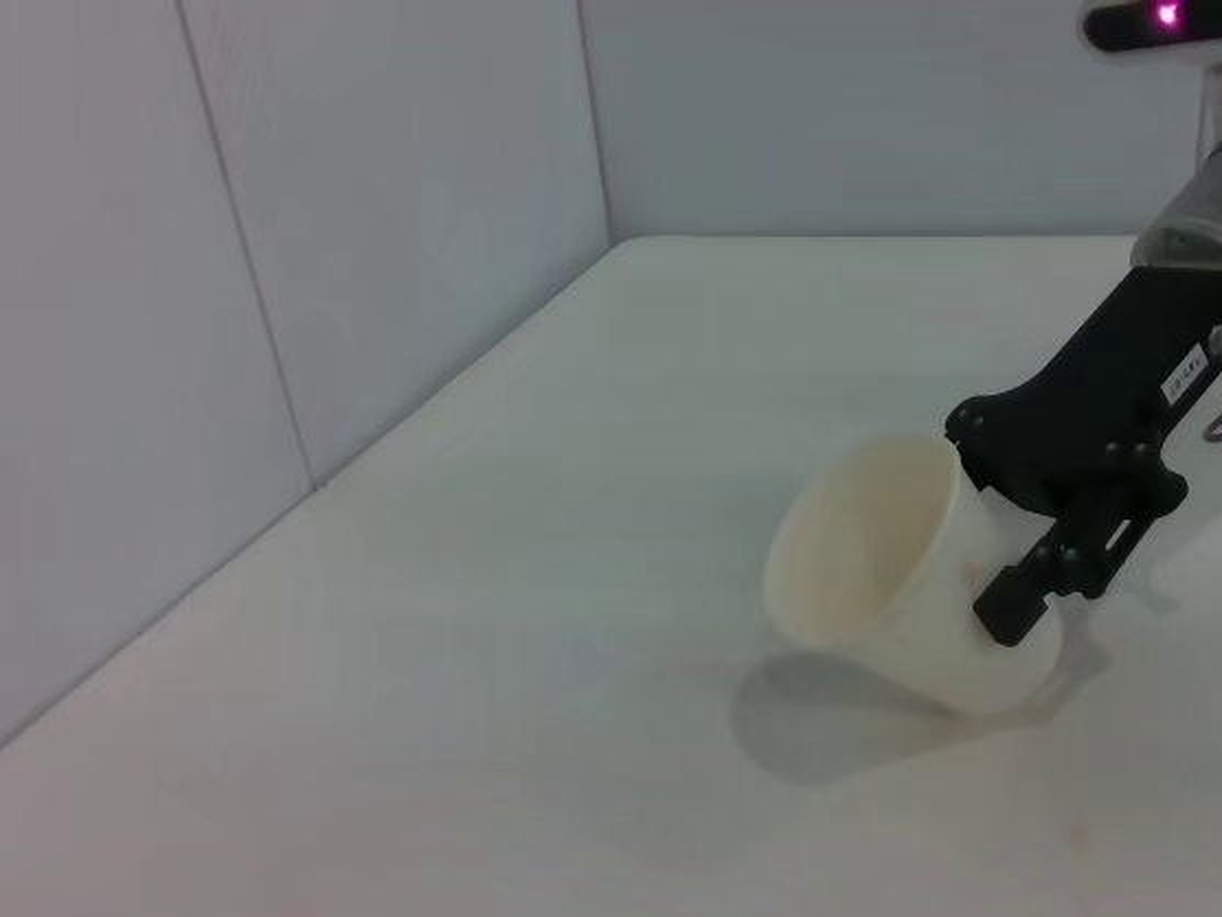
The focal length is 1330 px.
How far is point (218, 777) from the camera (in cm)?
47.0
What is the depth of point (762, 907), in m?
0.388
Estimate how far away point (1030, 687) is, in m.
0.450
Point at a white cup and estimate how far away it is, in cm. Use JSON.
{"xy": [889, 547], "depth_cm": 44.8}
